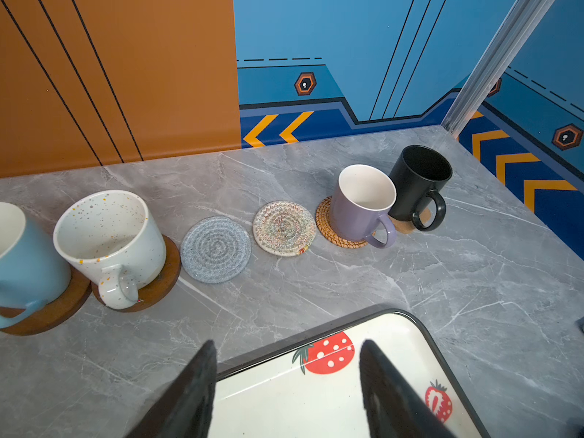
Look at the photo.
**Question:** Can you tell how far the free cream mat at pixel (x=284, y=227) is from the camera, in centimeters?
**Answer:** 41.0 cm

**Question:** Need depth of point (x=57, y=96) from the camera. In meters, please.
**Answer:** 0.373 m

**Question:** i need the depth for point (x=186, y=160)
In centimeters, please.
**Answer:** 48.4 cm

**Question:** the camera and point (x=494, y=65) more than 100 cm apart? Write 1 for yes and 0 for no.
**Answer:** 0

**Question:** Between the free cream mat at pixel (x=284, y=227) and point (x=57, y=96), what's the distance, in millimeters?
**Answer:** 402 mm

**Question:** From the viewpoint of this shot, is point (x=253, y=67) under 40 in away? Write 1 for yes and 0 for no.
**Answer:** 1

